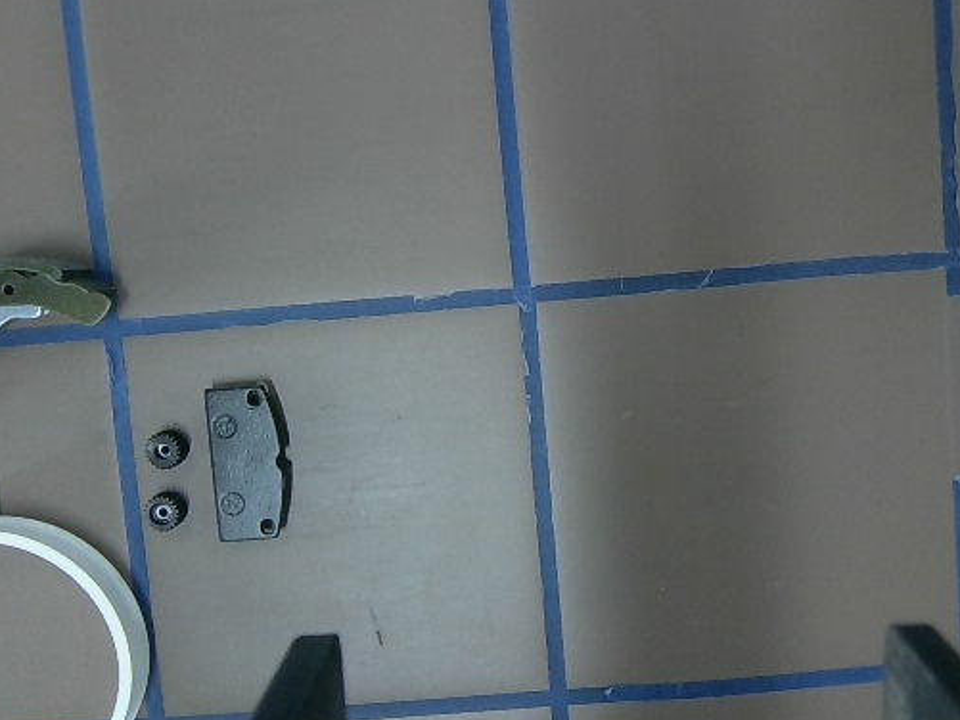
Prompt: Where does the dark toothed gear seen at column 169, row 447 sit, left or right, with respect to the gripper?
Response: left

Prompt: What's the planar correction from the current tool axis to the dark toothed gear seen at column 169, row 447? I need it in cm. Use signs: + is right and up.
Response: -22.6, -4.8

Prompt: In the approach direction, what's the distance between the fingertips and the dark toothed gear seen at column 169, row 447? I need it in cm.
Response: 34.3

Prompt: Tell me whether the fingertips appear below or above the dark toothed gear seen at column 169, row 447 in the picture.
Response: below

